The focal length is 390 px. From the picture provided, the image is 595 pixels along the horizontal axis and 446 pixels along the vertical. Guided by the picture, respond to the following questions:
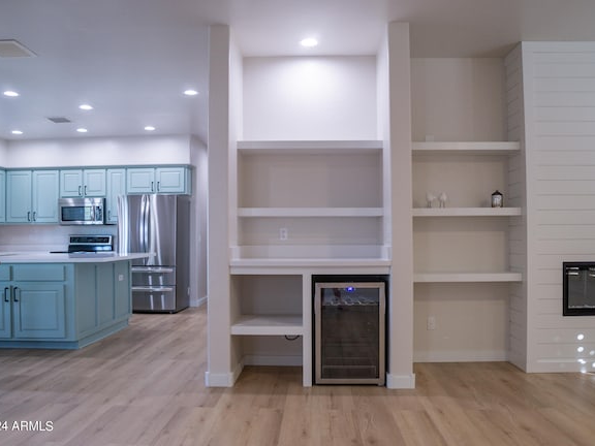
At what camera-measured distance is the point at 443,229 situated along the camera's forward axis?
345 centimetres

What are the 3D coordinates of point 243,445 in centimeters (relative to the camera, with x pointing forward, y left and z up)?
(210, 29, -120)

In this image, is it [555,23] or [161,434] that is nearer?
[161,434]

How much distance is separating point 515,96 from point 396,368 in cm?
248

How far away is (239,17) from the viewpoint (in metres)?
2.85

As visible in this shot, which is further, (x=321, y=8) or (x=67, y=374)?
(x=67, y=374)

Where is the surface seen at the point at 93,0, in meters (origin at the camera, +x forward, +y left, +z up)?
(2.65, 1.36, 1.49)

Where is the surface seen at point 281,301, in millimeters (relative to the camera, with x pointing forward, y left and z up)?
(3459, 140, -702)

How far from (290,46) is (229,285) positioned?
6.80 feet

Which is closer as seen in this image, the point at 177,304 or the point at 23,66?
the point at 23,66

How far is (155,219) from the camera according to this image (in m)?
5.86

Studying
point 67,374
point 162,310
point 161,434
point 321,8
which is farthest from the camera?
point 162,310

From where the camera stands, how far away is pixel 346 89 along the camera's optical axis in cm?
352

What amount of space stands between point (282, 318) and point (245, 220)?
917mm

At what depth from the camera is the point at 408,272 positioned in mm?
2873

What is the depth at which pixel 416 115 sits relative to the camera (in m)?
3.50

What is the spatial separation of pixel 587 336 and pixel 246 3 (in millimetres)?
3704

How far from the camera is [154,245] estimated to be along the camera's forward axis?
5.88m

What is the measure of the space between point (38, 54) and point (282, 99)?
83.8 inches

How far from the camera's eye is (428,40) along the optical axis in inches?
125

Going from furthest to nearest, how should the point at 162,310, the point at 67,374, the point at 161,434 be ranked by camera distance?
the point at 162,310 → the point at 67,374 → the point at 161,434

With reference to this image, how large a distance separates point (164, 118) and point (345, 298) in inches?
146

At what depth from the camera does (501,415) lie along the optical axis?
7.83ft
